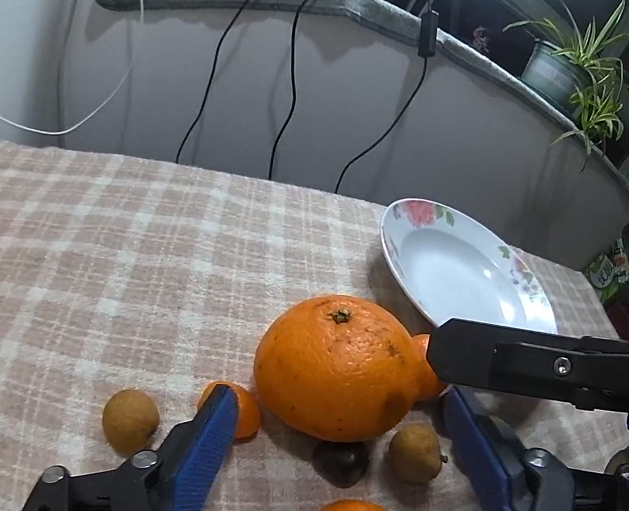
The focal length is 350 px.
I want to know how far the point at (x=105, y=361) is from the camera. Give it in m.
0.140 m
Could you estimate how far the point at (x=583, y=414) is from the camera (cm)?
21.6 cm
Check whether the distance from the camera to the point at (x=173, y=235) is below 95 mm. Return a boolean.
False
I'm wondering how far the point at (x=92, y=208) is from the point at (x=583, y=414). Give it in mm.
435 mm
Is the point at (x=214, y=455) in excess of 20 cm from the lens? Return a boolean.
False
